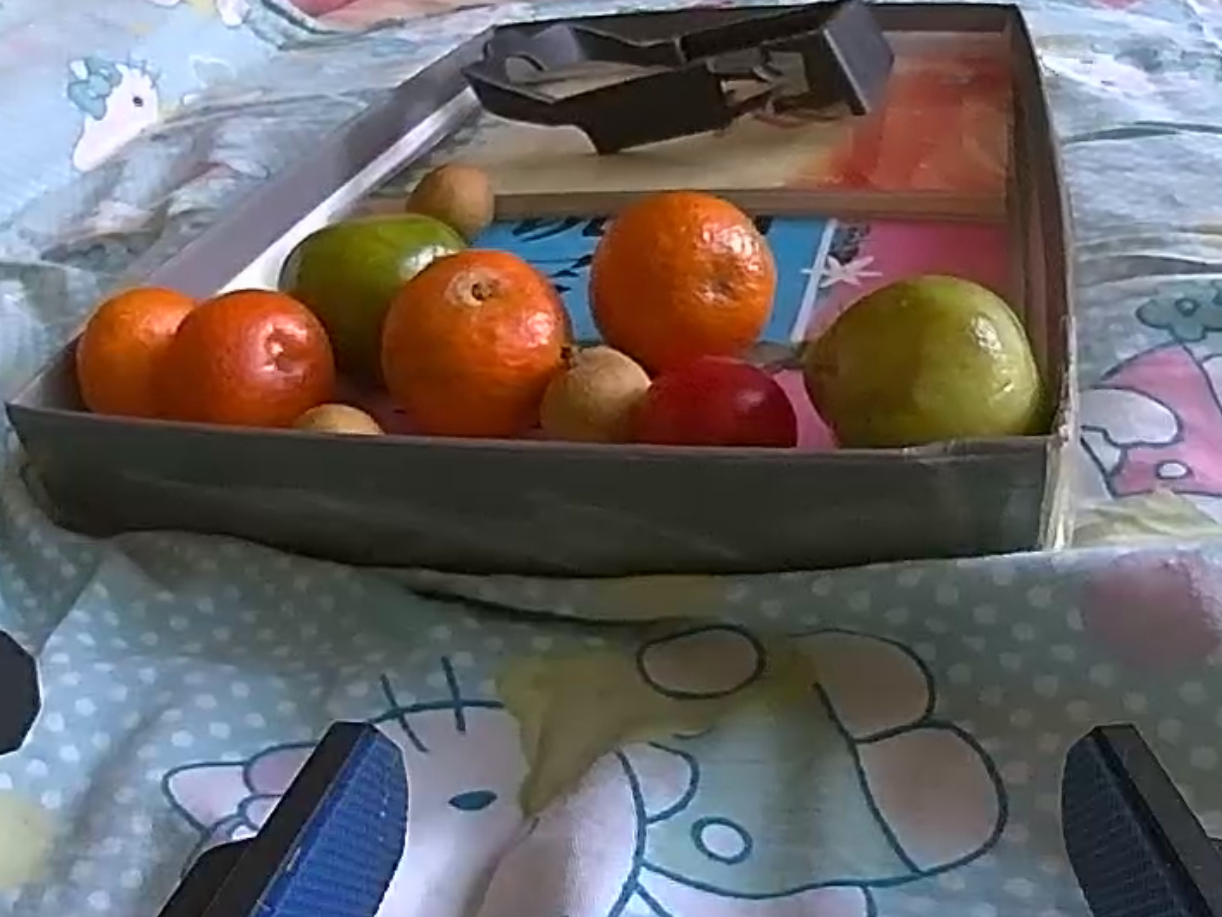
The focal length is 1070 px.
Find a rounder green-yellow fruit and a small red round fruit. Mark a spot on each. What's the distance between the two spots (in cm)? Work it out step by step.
Rounder green-yellow fruit: at (926, 362), depth ≈ 16.1 cm
Small red round fruit: at (712, 409), depth ≈ 18.6 cm
Gap across the image ≈ 3.4 cm
Depth gap = 18.6 - 16.1 = 2.5 cm
Total distance = √(gap across the image² + depth gap²) = √(3.4² + 2.5²) = 4.2 cm
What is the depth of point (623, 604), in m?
0.18
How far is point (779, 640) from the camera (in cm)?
17.7
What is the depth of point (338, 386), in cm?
22.9
